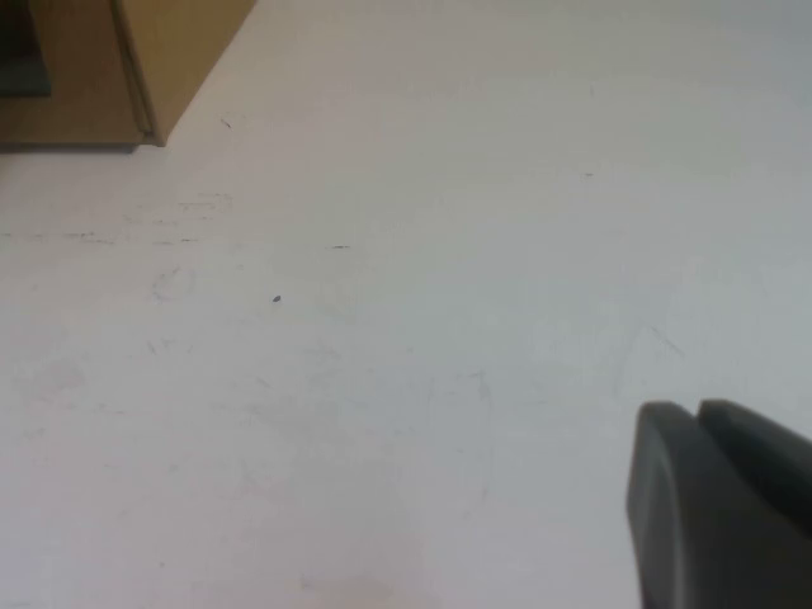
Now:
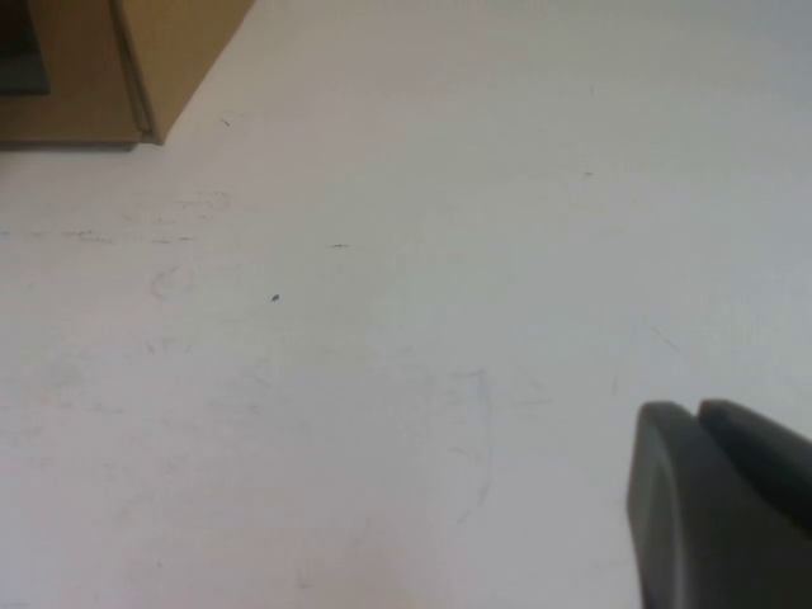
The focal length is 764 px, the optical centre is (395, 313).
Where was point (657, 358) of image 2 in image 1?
[657, 359]
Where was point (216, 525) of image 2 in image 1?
[218, 526]
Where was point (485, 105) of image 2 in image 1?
[485, 107]
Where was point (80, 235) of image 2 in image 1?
[82, 236]
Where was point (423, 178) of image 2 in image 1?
[423, 179]
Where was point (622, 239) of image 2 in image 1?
[622, 240]
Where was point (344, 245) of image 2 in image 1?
[345, 246]
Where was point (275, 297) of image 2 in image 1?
[277, 298]
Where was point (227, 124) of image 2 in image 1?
[228, 126]
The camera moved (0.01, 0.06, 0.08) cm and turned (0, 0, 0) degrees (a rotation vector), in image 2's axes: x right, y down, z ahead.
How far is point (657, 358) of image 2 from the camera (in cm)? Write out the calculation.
Match in image 1: (657, 359)
Lens distortion: small
Without the rotation = (657, 359) rotated by (0, 0, 0) degrees = (657, 359)
Disparity in y = 359 - 358 = 1 px, too small to triangulate
Depth ~ 22.4 cm
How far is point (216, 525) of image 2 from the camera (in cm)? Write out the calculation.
Match in image 1: (218, 526)
Lens distortion: small
Without the rotation = (218, 526) rotated by (0, 0, 0) degrees = (218, 526)
Disparity in x = 218 - 216 = 2 px, too small to triangulate
Depth ~ 18.0 cm
